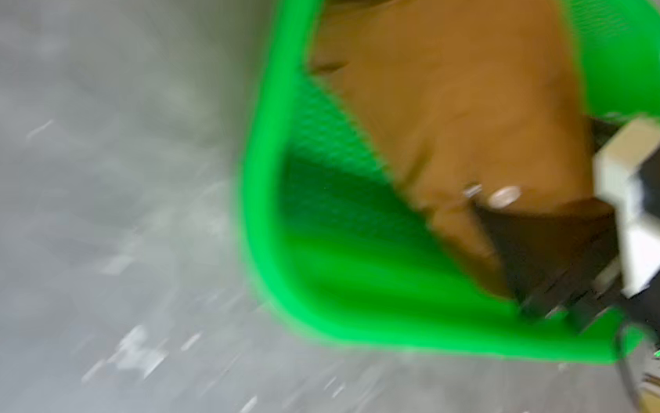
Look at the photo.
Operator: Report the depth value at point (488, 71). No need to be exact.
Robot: 28 cm.
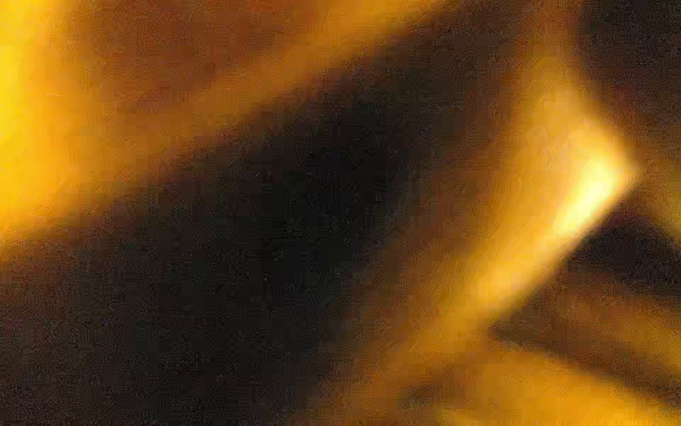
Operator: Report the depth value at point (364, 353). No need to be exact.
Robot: 4 cm.
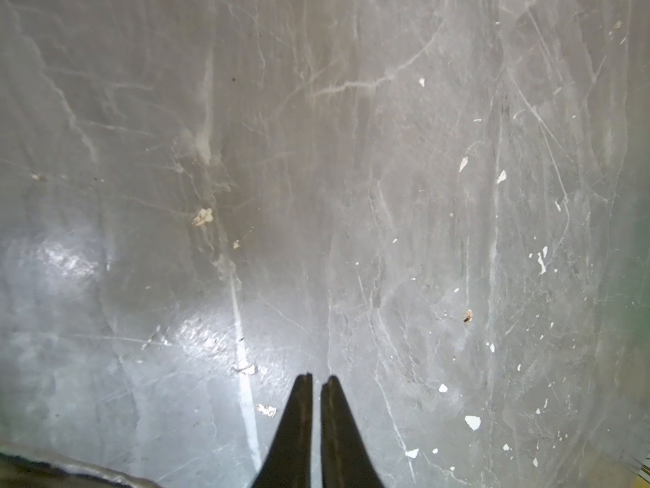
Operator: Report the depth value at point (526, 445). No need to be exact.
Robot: 31 cm.
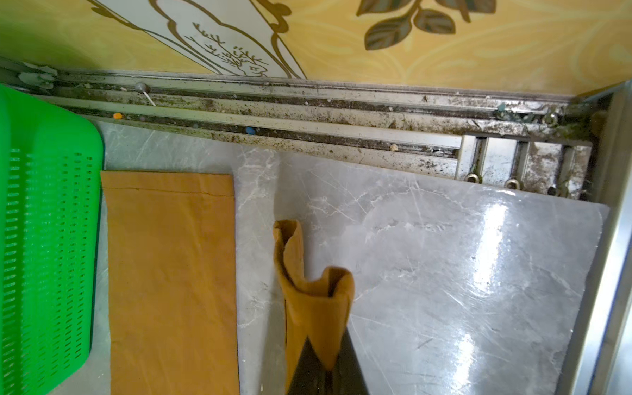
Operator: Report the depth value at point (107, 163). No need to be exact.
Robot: 30 cm.
